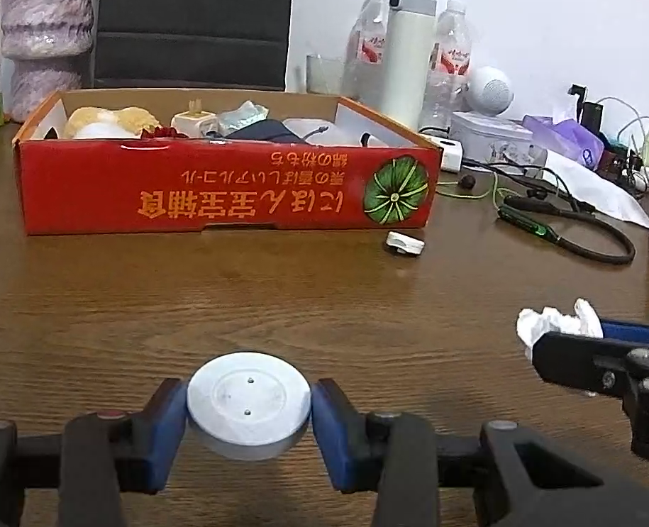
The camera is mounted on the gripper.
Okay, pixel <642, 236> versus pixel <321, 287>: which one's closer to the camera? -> It's pixel <321, 287>.
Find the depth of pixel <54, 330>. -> I'd say 0.259m.
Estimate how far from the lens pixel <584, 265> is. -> 0.454m or so.
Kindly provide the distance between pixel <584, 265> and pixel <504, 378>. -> ~0.230m
